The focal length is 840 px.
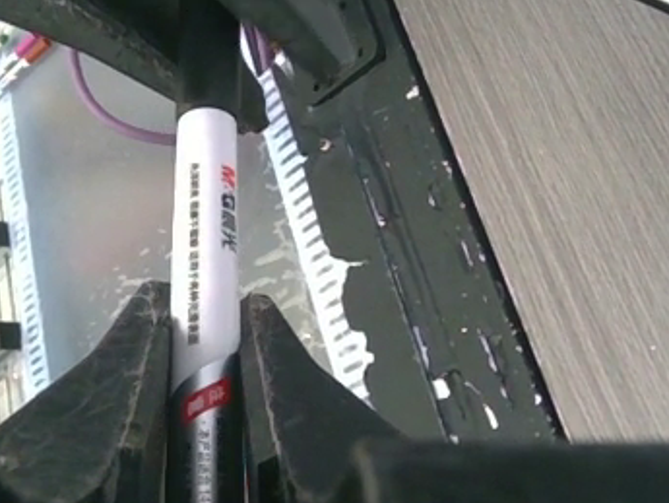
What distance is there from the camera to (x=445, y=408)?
0.49 metres

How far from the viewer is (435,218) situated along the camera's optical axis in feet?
1.67

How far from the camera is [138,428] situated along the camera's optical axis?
0.09m

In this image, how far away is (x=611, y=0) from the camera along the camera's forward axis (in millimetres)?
449

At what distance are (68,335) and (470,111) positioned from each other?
447 millimetres

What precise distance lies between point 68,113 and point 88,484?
801mm

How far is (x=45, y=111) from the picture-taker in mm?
844

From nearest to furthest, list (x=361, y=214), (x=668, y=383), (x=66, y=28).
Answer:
(x=66, y=28) < (x=668, y=383) < (x=361, y=214)

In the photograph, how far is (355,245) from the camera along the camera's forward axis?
544 mm

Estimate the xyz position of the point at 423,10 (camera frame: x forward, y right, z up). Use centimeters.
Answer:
(53.0, 5.5, 15.1)

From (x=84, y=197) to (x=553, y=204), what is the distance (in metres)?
0.47

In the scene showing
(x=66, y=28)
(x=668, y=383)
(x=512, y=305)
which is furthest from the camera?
(x=512, y=305)

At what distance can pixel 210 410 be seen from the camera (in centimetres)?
11.1

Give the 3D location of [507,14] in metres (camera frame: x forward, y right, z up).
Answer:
(0.490, 0.097, 0.136)

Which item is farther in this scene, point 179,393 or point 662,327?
point 662,327

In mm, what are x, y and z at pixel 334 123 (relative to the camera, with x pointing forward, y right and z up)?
(566, -1, 86)

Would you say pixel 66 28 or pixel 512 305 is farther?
pixel 512 305

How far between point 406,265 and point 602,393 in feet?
0.45

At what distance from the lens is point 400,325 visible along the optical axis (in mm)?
515

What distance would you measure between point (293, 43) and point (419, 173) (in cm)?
37.4

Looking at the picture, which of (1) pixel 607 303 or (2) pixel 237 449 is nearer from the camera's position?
(2) pixel 237 449

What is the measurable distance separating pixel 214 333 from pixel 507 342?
0.37 m

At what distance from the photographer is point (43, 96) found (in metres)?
0.85
